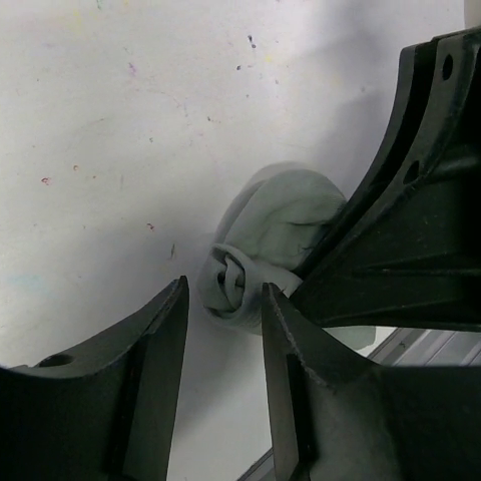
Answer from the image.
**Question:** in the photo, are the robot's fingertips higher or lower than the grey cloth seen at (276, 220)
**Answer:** In the photo, the robot's fingertips appear lower than the grey cloth seen at (276, 220).

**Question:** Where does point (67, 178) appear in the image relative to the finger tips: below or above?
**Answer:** In the image, point (67, 178) is above the finger tips.

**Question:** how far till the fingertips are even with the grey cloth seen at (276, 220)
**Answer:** Still 44 mm.

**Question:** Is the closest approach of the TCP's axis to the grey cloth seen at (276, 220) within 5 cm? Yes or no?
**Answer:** yes

